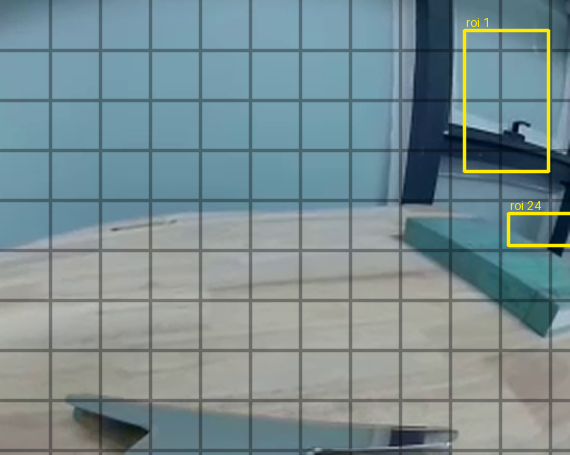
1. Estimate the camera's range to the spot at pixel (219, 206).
From where the picture was taken, the spot at pixel (219, 206) is about 92.9 centimetres away.
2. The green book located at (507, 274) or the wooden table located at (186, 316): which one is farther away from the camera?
In this photo, of the green book located at (507, 274) and the wooden table located at (186, 316), the more distant one is the green book.
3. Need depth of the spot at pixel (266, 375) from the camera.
In camera coordinates, the spot at pixel (266, 375) has a depth of 19.3 centimetres.
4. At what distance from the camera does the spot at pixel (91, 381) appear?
The range from the camera to the spot at pixel (91, 381) is 17.1 centimetres.
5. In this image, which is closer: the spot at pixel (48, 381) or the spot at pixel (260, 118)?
Measured from the camera, the closer of the spot at pixel (48, 381) and the spot at pixel (260, 118) is the spot at pixel (48, 381).
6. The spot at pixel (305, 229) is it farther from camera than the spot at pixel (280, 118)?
No.
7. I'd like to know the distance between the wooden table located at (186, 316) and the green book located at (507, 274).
The green book located at (507, 274) lies at a distance from the wooden table located at (186, 316) of about 32.8 centimetres.
